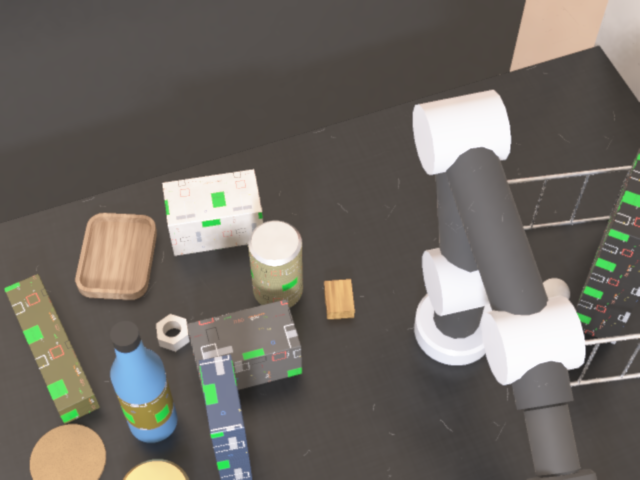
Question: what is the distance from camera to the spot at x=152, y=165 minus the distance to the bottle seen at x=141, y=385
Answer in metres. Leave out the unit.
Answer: 0.71

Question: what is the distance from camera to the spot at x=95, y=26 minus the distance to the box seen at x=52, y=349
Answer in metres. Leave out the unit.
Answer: 0.25

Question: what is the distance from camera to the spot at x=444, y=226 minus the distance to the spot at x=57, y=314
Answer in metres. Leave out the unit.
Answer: -0.19

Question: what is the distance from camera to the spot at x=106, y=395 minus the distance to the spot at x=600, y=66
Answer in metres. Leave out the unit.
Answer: -0.30

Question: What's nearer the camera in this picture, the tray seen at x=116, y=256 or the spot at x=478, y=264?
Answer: spot at x=478, y=264

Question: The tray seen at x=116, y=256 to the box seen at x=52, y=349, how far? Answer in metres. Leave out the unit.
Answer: 0.17

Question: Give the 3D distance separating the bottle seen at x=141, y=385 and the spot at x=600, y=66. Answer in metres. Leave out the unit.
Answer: 0.89

